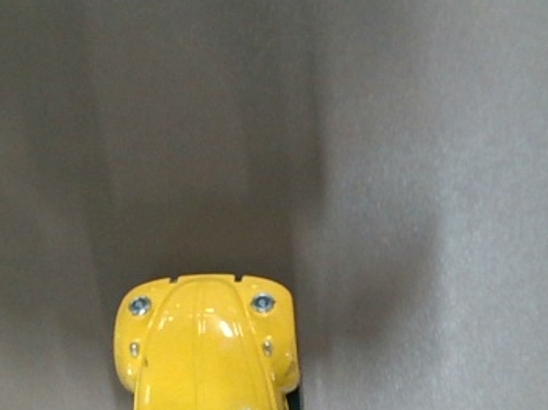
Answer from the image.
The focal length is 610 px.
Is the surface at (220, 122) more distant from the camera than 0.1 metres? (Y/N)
Y

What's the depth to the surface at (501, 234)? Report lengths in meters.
0.154 metres

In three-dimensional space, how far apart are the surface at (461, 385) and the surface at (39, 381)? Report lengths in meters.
0.119 metres

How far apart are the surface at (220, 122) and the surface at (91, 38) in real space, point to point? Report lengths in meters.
0.039 metres

